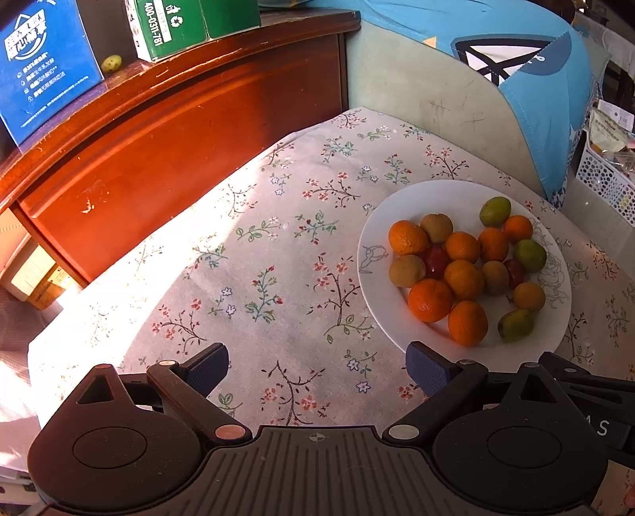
### gripper aperture needed for the orange near (431, 296)? Give it in mm. Roughly is fine.
32 mm

### need distance the orange near (431, 296) to the white plate near (459, 199)
Give it in mm. Roughly is fine.
132 mm

### Checking: how far is the white plate near (459, 199) from my camera right now? Give it in mm. Roughly is fine.
269 mm

### Which is farther from the spot the photo was taken from, the orange near (431, 296) or the green fruit near (495, 212)?
The green fruit

